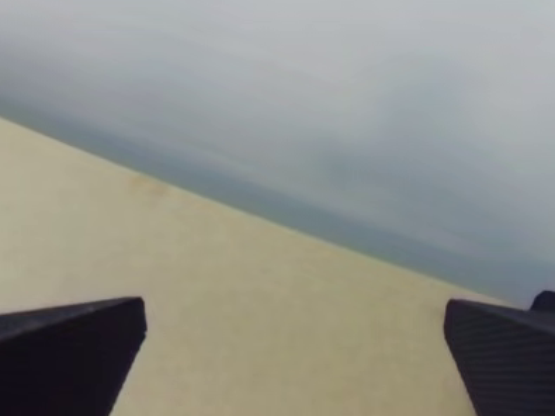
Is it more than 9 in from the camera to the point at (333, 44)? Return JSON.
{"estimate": true}
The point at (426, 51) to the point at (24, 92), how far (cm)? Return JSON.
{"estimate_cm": 58.5}
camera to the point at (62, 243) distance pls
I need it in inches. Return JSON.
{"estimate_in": 16.1}
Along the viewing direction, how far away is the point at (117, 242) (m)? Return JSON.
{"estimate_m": 0.421}
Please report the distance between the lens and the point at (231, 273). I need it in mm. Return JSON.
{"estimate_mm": 415}
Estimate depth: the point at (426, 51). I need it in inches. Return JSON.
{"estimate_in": 16.7}
